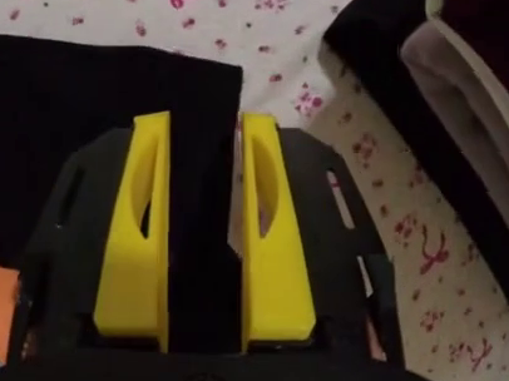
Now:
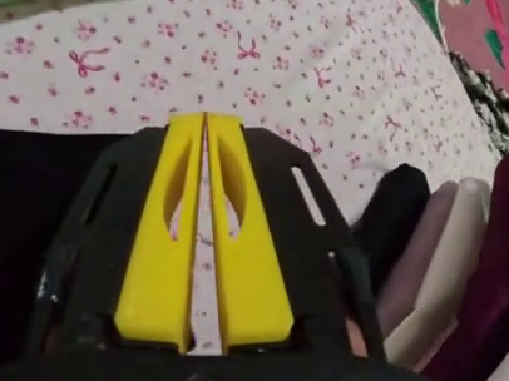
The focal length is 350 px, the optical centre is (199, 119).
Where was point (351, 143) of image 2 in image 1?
out of view
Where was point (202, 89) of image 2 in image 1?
out of view
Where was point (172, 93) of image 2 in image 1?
out of view
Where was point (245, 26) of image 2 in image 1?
out of view
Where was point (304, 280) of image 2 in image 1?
on the gripper
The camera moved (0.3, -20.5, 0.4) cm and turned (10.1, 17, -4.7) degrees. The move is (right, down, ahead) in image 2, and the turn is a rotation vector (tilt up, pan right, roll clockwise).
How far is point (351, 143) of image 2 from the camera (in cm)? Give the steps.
In image 1: out of view, so can't triangulate
Estimated depth: about 32.6 cm
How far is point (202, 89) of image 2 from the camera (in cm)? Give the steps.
In image 1: out of view, so can't triangulate
Estimated depth: about 28.6 cm
